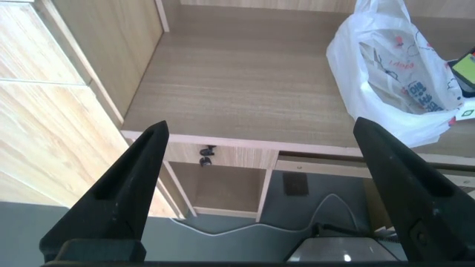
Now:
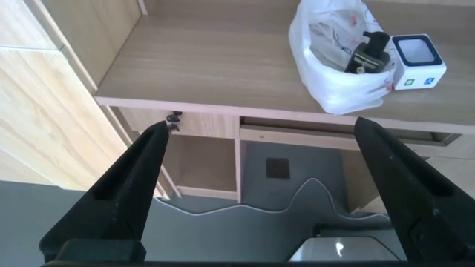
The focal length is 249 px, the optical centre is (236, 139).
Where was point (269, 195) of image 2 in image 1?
[288, 213]
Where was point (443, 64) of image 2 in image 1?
out of view
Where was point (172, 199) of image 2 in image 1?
[187, 218]
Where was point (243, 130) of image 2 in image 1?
[280, 161]
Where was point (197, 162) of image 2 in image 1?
[213, 180]
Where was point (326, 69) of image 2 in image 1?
[388, 108]
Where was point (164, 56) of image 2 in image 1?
[193, 81]
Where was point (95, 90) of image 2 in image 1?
[121, 123]
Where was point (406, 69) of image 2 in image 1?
[465, 100]
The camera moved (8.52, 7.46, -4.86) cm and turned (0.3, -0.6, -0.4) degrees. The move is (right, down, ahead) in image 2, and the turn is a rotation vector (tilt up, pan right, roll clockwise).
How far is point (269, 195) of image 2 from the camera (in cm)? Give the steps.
In image 1: (288, 213)
Lens distortion: small
Corrected for the turn = (288, 213) rotated by (-0.3, 0.6, 0.4) degrees = (290, 215)
Disparity in x = 290 − 269 = 21 px
Pixels from centre = 290 − 236 = 54 px
Depth = (focal length × move right − pixels from centre × move ahead) ÷ disparity = (249 × 8.52 − 54 × (-4.86)) ÷ 21 = (2121.48 − (-262.44)) ÷ 21 = 2383.92 ÷ 21 = 113.5 cm
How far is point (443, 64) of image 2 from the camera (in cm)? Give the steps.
In image 1: out of view, so can't triangulate
Estimated depth ≈ 50.1 cm
